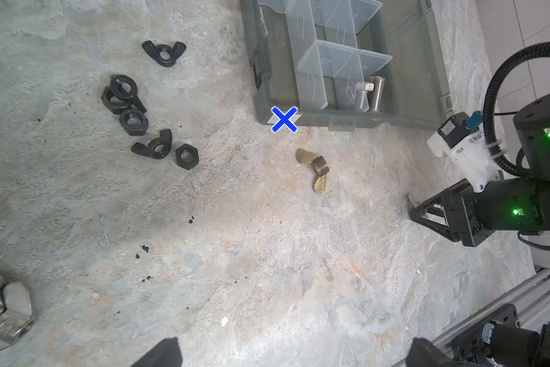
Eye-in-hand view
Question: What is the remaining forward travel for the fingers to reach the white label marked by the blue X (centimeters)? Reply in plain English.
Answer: 24.6 cm from the fingertips.

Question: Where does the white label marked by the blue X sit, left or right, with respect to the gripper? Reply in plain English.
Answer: Confirmed: left.

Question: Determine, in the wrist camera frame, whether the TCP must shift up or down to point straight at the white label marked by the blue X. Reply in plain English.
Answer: Shift up, then it points at the white label marked by the blue X.

